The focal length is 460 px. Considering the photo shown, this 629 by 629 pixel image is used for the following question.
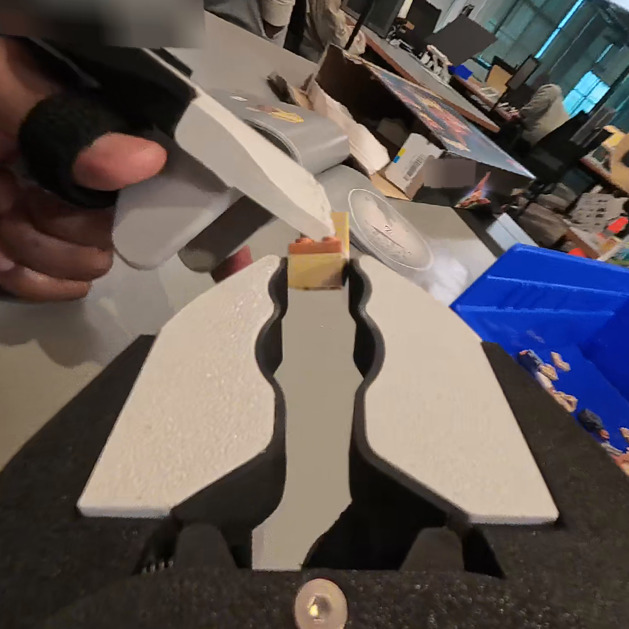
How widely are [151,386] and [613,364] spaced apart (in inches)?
20.33

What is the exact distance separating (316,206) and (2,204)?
0.118 meters

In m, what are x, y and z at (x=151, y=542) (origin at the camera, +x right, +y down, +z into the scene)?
(-0.021, 0.030, 0.062)

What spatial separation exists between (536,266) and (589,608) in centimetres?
28.9

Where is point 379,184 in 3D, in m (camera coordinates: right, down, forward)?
(0.079, -0.160, 0.541)

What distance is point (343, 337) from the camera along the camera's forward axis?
303 mm

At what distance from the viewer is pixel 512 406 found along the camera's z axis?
0.081 metres

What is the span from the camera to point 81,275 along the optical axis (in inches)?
7.31

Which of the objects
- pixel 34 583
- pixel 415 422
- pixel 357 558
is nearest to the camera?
pixel 34 583

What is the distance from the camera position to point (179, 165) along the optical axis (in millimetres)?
140

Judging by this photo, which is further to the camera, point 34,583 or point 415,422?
point 415,422

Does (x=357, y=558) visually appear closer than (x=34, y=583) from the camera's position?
No

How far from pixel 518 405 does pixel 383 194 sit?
472mm

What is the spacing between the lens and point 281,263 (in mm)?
120

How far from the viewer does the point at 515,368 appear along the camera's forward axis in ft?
0.294

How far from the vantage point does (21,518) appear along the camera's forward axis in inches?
2.51

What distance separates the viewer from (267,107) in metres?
0.454

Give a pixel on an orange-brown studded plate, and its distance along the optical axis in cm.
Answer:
(318, 247), 13.5 cm
